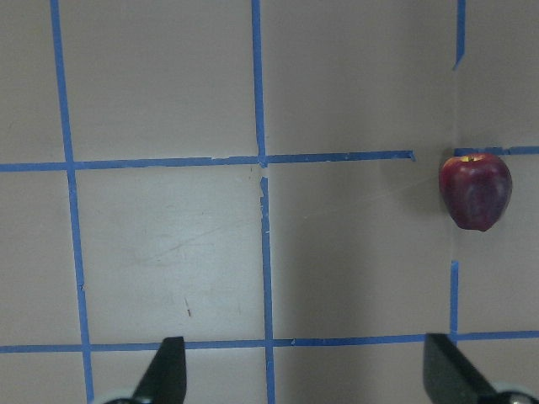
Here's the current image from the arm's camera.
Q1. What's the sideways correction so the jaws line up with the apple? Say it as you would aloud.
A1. Right eight inches.

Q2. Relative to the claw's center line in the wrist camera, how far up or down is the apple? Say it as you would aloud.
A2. Up two inches.

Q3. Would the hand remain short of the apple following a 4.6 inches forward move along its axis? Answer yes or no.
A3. Yes.

